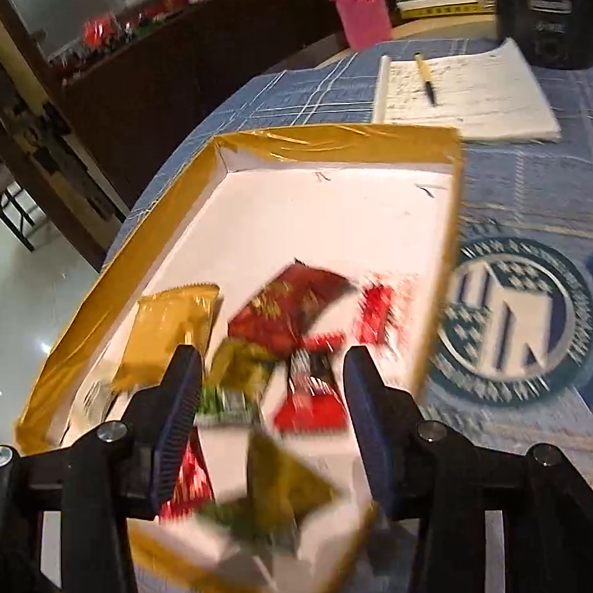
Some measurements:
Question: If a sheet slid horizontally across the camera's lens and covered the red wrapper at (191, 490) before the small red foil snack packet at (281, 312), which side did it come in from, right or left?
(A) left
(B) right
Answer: A

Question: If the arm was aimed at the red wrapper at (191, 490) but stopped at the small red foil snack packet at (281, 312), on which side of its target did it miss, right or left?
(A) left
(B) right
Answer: B

